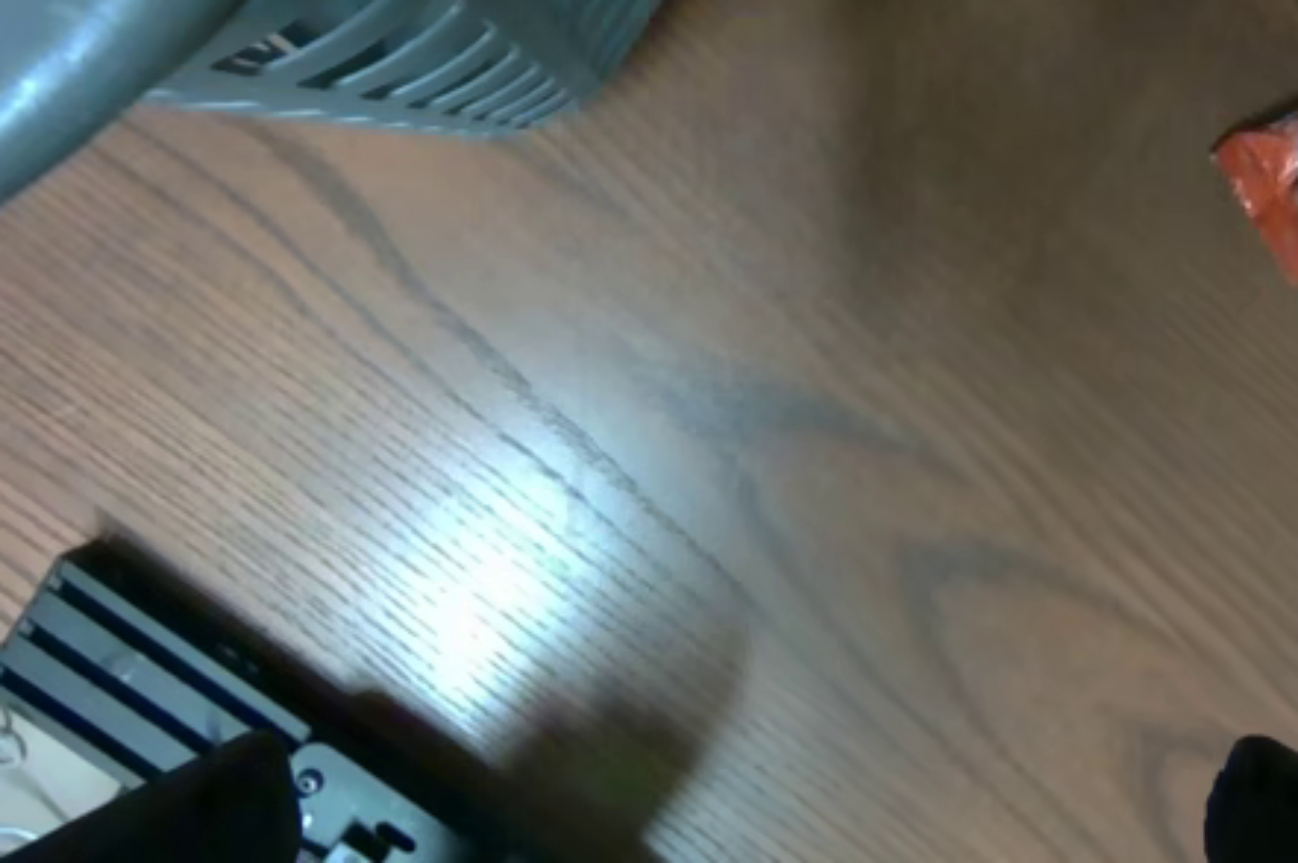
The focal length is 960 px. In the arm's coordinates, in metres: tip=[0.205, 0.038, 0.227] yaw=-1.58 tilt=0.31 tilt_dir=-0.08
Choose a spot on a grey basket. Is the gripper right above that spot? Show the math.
Grey basket: at (433, 27)
Where the gripper would land: (734, 450)
Gap right in the image ≈ -0.047 m
Gap up in the image ≈ 0.090 m
Image right, in the arm's axes = (cos(yaw), sin(yaw)) = (cos(-1.58), sin(-1.58)) = (-0.009, -1.000)
Image up, in the arm's axes = (-sin(yaw), cos(yaw)) = (1.000, -0.009)
Move = gap right · image right + gap up · image up = -0.047 · (-0.009, -1.000) + 0.090 · (1.000, -0.009) = (0.090, 0.046) m
Target = tip + move = (0.205, 0.038) + (0.090, 0.046) = (0.295, 0.084) m
Length of the move = √(0.090² + 0.046²) = 0.101 m
Lined up (within 0.02 m)? 0.101 ≥ 0.02, so no
